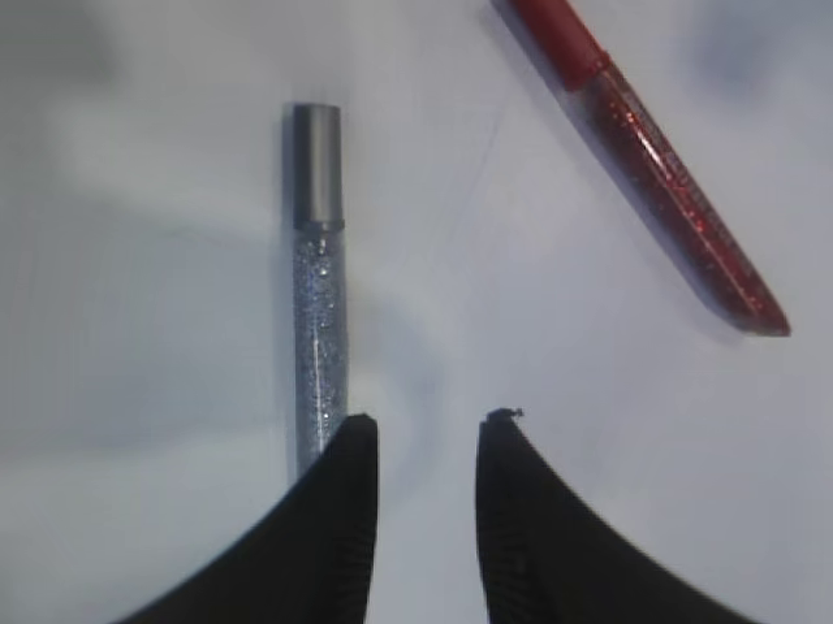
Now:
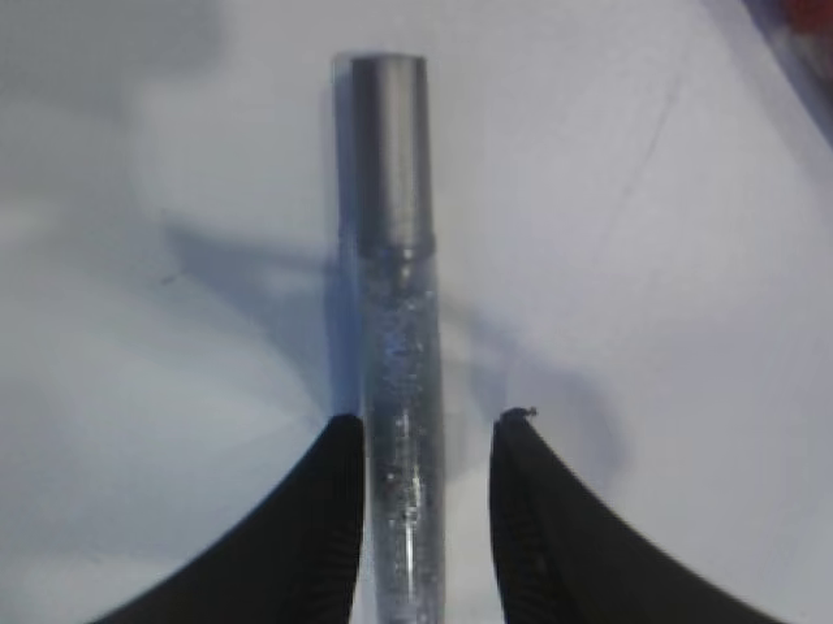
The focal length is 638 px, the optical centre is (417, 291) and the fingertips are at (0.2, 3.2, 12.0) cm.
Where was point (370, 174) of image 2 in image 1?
[302, 176]
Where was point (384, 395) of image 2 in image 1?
[306, 324]
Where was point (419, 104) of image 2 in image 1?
[335, 135]
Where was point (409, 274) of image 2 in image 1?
[325, 243]
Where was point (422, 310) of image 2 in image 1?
[335, 265]
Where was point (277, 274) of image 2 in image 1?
[239, 237]
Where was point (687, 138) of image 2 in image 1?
[507, 155]
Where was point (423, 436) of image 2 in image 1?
[334, 353]
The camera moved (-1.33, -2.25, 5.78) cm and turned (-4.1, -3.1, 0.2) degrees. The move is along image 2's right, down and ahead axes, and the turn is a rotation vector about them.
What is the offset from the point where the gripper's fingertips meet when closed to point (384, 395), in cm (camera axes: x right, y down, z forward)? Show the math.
Same point in image 1: (306, 324)
Lens distortion: small
Corrected for the turn = (306, 324) rotated by (4.1, 3.1, -0.2) degrees = (341, 279)
Disparity in y = 279 - 395 = -116 px
Pixels from centre = 279 - 291 = -12 px
Depth = (focal length * move down - pixels from centre * move ahead) / disparity = (638 * (-2.25) - (-12) * 5.78) / (-116) = (-1435.5 - (-69.36)) / (-116) = -1366.14 / (-116) = 11.8 cm
Right of the camera = (x - centre x) * depth / focal length = (384 - 417) * 11.8 / 638 = -0.6 cm
Down from the camera = (y - centre y) * depth / focal length = (395 - 291) * 11.8 / 638 = 1.9 cm
From the fingertips = (right, down, depth) - fingertips = (-0.6, 1.9, 11.8) - (0.2, 3.2, 12.0) = (-0.8, -1.3, -0.2) cm
Between the fingers? maybe
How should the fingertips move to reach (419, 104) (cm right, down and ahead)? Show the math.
Same point in image 1: (335, 135)
Lens distortion: small
Corrected for the turn = (335, 135) rotated by (4.1, 3.1, -0.2) degrees = (368, 87)
Disparity in x = 368 - 419 = -51 px
Pixels from centre = 368 - 417 = -49 px
Depth = (focal length * move right - pixels from centre * move ahead) / disparity = (638 * (-1.33) - (-49) * 5.78) / (-51) = (-848.54 - (-283.22)) / (-51) = -565.32 / (-51) = 11.1 cm
Right of the camera = (x - centre x) * depth / focal length = (419 - 417) * 11.1 / 638 = 0.0 cm
Down from the camera = (y - centre y) * depth / focal length = (104 - 291) * 11.1 / 638 = -3.3 cm
From the fingertips = (right, down, depth) - fingertips = (0.0, -3.3, 11.1) - (0.2, 3.2, 12.0) = (-0.2, -6.5, -0.9) cm
Between the fingers? no
